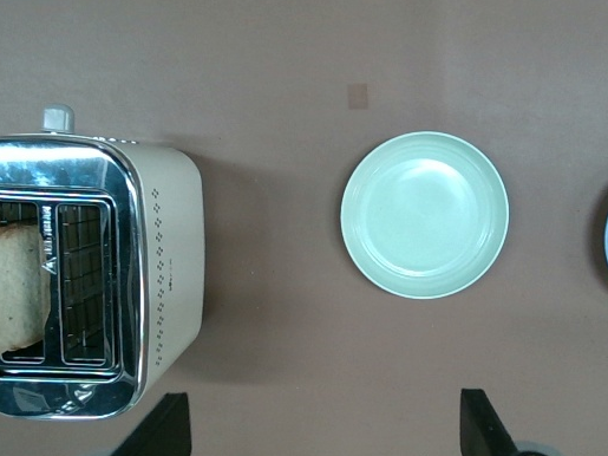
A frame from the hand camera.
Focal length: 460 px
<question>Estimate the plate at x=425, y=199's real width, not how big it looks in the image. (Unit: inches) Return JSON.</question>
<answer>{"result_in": 7.8}</answer>
